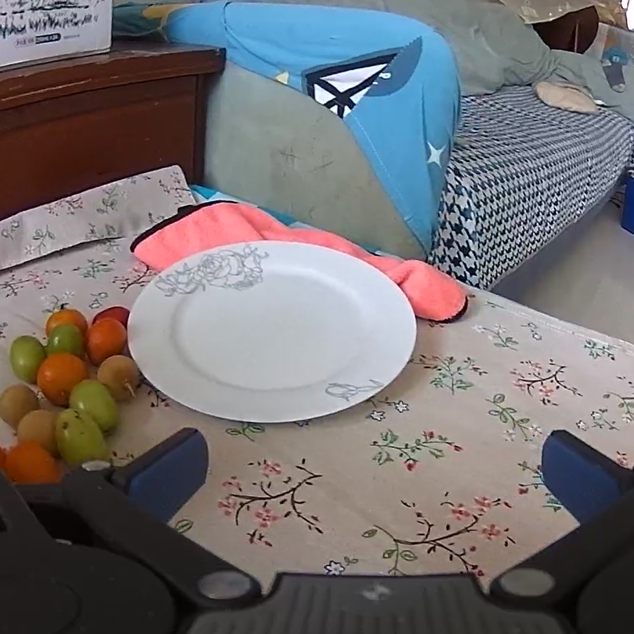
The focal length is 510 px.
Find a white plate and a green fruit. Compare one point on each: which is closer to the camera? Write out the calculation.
White plate: at (249, 330), depth ≈ 35.8 cm
Green fruit: at (92, 398), depth ≈ 25.6 cm
Comparison: 25.6 < 35.8
Closer: green fruit
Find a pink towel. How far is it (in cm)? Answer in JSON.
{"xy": [215, 224], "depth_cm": 45.4}
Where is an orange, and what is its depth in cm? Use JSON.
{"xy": [62, 371], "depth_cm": 26.6}
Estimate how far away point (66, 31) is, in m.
0.416
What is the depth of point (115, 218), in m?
0.479
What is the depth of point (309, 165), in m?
0.543
